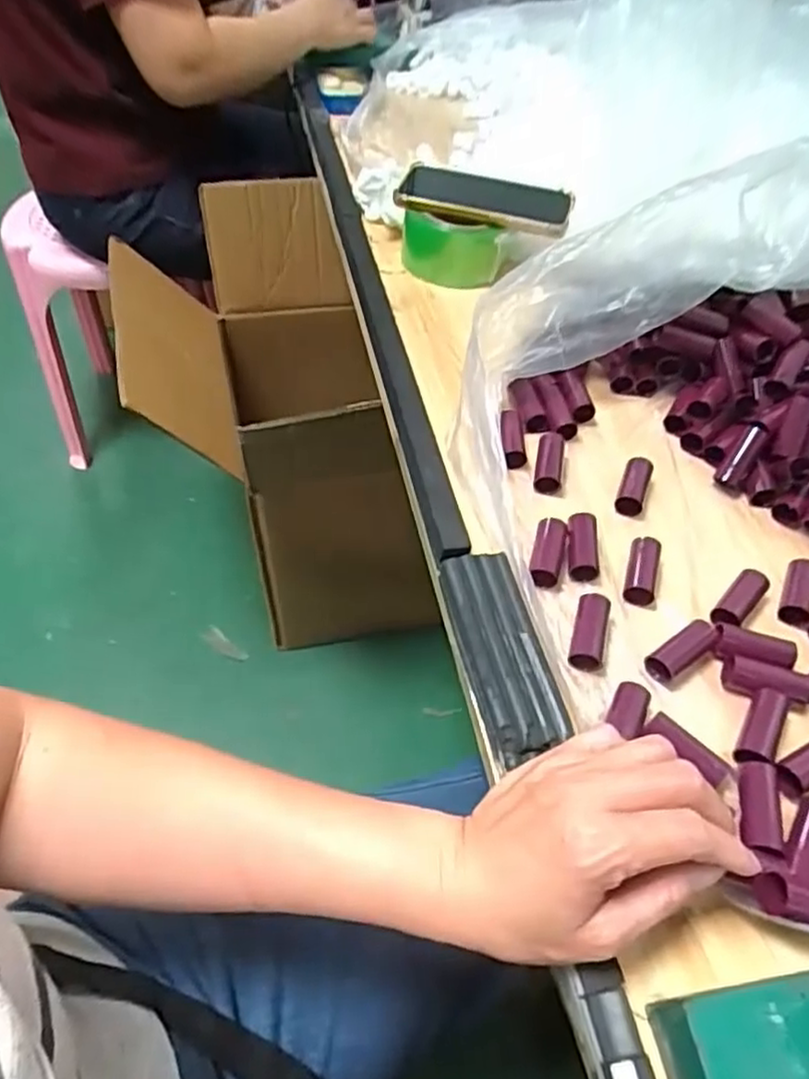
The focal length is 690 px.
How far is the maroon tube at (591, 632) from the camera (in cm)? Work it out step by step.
Edges: (595, 593), (584, 671)
Actual span ~ 5.0 cm
Span in pixels = sqrt((595 - 584)**2 + (671 - 593)**2) = 79 px
Distance from the camera = focal length * actual span / span in pixels = 690 * 5.0 / 79 = 43.7 cm
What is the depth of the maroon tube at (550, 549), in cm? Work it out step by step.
Edges: (557, 519), (540, 588)
Actual span ~ 4.8 cm
Span in pixels = sqrt((557 - 540)**2 + (588 - 519)**2) = 71 px
Distance from the camera = focal length * actual span / span in pixels = 690 * 4.8 / 71 = 46.6 cm
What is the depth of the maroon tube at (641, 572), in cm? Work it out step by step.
Edges: (646, 537), (637, 606)
Actual span ~ 4.8 cm
Span in pixels = sqrt((646 - 637)**2 + (606 - 537)**2) = 70 px
Distance from the camera = focal length * actual span / span in pixels = 690 * 4.8 / 70 = 47.3 cm
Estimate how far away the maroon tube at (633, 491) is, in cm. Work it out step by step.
Edges: (641, 457), (625, 517)
Actual span ~ 4.7 cm
Span in pixels = sqrt((641 - 625)**2 + (517 - 457)**2) = 62 px
Distance from the camera = focal length * actual span / span in pixels = 690 * 4.7 / 62 = 52.3 cm
